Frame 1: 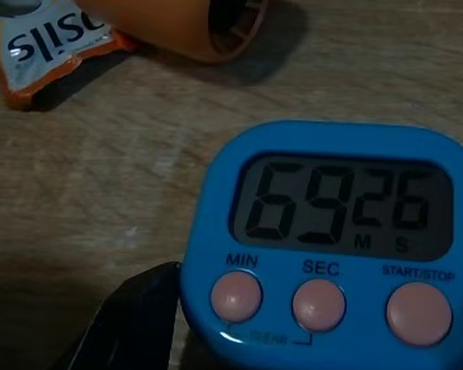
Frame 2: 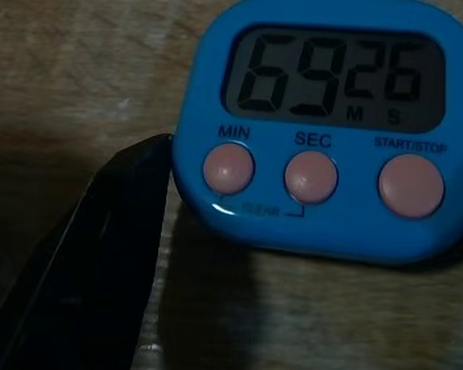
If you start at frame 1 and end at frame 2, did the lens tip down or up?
down
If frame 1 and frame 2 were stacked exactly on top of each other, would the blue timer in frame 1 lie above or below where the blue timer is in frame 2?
below
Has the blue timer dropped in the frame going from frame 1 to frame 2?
no
